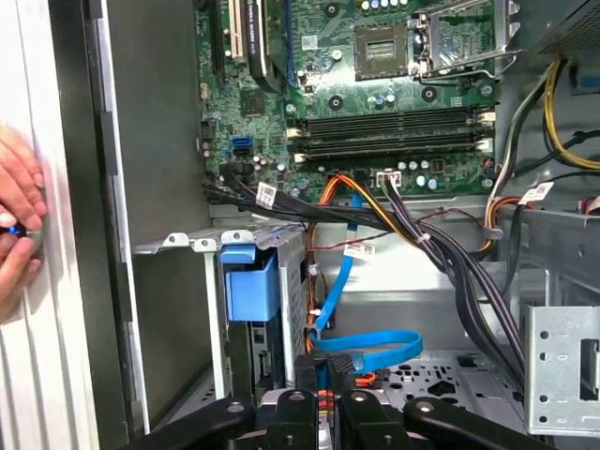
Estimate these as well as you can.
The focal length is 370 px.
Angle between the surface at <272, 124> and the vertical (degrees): 88°
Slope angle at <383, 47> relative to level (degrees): 2°
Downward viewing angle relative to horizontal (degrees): 79°
